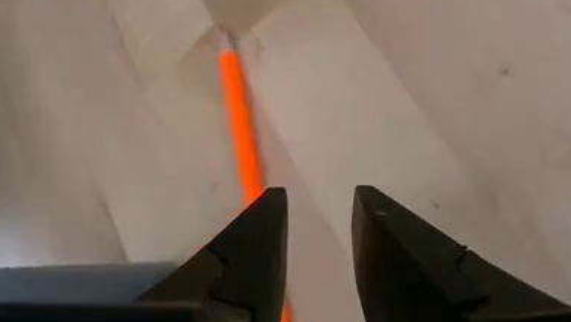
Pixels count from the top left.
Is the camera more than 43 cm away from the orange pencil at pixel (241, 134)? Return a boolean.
false

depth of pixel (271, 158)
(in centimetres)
17.4

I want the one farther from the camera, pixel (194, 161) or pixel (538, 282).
pixel (194, 161)

